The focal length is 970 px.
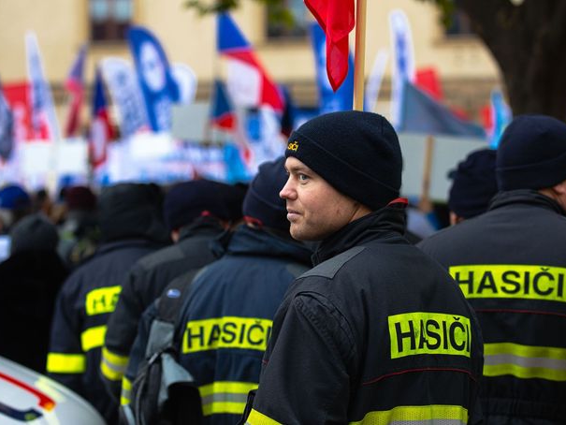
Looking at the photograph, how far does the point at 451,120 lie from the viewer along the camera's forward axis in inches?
349

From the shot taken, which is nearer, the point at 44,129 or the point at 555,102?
the point at 555,102

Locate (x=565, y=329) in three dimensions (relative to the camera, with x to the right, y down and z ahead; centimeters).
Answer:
(95, 39, 325)

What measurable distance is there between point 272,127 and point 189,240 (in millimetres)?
9016

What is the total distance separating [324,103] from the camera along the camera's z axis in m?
10.9

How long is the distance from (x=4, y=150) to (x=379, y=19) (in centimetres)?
1278

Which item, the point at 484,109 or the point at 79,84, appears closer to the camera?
the point at 79,84

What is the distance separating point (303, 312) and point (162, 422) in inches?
57.7

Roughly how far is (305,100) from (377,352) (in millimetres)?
22429

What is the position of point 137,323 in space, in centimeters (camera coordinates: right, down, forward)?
(-62, 47, 411)

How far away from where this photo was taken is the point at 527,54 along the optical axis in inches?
264

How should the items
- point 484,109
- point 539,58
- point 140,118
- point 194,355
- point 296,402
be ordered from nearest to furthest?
point 296,402 → point 194,355 → point 539,58 → point 140,118 → point 484,109

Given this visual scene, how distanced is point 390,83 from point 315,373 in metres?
22.3

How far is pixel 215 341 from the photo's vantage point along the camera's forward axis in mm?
3454

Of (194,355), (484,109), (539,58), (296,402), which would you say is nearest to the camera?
(296,402)

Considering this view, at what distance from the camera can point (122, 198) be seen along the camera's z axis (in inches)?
201

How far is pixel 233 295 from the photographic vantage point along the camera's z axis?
346cm

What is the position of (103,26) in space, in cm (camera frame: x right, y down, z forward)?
(-482, -499, 2596)

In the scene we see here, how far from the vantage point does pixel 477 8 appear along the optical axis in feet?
22.5

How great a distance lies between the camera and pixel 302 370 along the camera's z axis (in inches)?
89.2

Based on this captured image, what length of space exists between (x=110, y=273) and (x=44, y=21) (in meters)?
22.4

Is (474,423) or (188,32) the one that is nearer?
(474,423)

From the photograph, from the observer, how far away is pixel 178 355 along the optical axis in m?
3.50
